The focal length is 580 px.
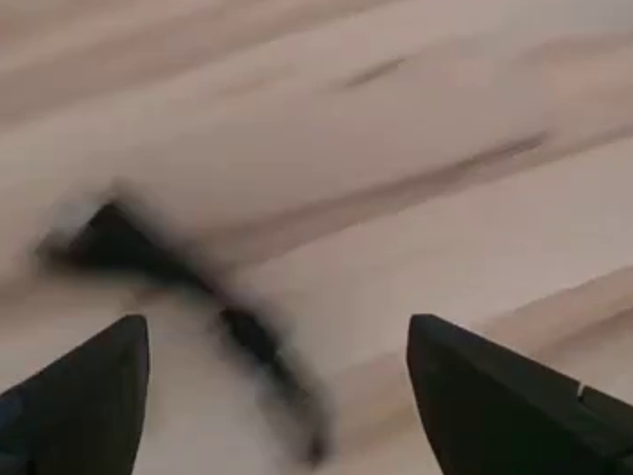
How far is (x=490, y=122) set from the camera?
208 mm

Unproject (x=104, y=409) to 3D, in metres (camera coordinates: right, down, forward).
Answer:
(-0.029, 0.024, 0.076)

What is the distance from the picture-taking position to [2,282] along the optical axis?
7.06 inches

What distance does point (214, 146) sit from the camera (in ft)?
0.631

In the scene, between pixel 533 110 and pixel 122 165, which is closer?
pixel 122 165

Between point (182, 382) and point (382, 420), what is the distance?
0.068 metres

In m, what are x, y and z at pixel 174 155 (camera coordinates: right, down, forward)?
(-0.048, -0.028, 0.190)

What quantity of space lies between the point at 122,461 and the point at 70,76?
5.67 inches

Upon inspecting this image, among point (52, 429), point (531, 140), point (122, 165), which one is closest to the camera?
point (52, 429)

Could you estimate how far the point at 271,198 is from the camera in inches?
7.67

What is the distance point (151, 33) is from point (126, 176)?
49 millimetres

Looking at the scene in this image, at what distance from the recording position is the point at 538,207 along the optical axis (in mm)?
209

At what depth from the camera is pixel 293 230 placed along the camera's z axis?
0.196 metres

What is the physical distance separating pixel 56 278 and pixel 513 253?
6.06 inches

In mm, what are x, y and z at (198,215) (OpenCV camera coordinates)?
(-40, -7, 191)

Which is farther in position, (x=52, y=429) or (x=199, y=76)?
(x=199, y=76)

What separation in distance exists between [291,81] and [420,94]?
0.044 meters

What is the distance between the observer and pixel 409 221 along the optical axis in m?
0.202

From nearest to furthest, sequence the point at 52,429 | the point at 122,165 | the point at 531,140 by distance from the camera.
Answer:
the point at 52,429, the point at 122,165, the point at 531,140

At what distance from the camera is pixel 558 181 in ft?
0.691

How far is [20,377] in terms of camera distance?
0.179 m

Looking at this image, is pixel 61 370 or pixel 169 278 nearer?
pixel 61 370

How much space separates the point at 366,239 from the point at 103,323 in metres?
0.092
